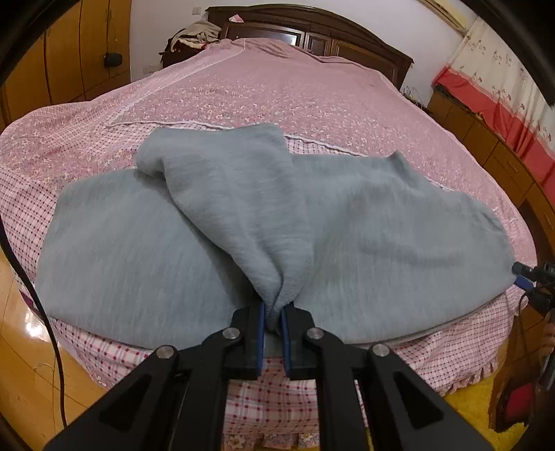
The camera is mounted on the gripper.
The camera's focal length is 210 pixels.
Depth estimate for the bed located at (x=278, y=90), please.
Answer: 15.4 in.
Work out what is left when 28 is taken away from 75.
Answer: Taking 28 away from 75 leaves 47.
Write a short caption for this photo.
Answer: A gripper reaches towards a rumpled grey cloth on a pink-covered bed.
How far into the scene is the surface at (x=261, y=145), counting from the camera?
Answer: 6.9 in.
What's the range from the camera to the surface at (x=181, y=155)?
Answer: 6.0 in.
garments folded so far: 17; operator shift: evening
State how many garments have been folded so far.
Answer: 17 garments
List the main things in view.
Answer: There is a grey cloth, a bed with a pink and white cover, a wooden headboard, wooden furniture, a red and pale curtain and dark gripper jaws.
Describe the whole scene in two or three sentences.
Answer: A grey cloth lies spread and partly bunched up on a bed with a pink and white patterned cover, and the dark jaws of a gripper reach in from the bottom of the view. A dark wooden headboard stands at the far end, with wooden furniture on both sides. A red and pale curtain hangs at the right.
